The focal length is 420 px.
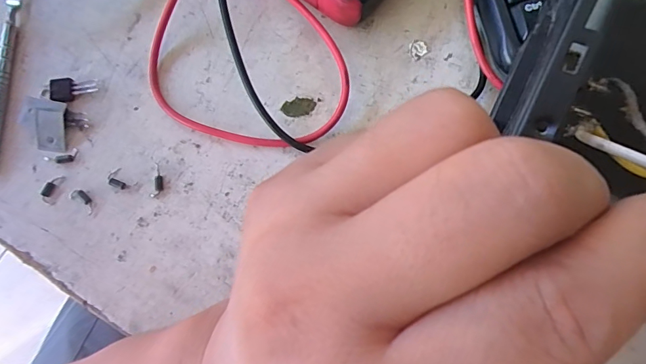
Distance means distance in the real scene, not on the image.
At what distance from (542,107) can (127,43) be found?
176 mm

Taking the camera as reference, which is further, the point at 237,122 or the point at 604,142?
the point at 237,122

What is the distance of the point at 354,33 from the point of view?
19.8 cm

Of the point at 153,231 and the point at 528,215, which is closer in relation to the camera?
the point at 528,215

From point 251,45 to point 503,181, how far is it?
160 millimetres

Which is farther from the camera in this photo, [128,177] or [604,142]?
[128,177]

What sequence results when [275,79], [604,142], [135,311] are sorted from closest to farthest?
[604,142] → [135,311] → [275,79]

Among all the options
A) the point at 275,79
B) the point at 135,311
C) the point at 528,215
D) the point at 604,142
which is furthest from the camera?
the point at 275,79

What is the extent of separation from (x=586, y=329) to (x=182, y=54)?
0.18 metres

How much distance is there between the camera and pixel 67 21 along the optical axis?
19.0 centimetres

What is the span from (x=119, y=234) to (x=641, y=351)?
0.22 m

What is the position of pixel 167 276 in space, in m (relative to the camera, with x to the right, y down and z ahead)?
(-0.064, 0.039, 0.174)

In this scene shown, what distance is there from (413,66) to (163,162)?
0.12 meters

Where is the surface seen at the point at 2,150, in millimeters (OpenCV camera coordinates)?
(-139, -14, 183)

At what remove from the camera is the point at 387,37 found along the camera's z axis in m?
0.20

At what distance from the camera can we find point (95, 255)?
0.576 feet

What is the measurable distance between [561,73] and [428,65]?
0.333ft

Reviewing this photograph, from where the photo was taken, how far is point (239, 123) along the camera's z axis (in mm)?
187

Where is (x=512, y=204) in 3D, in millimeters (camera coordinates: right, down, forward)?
(27, 3, 61)

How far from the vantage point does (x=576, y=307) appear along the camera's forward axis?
62 mm

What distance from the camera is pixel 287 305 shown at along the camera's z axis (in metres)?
0.07

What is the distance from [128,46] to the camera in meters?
0.19

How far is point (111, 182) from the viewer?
17.8cm
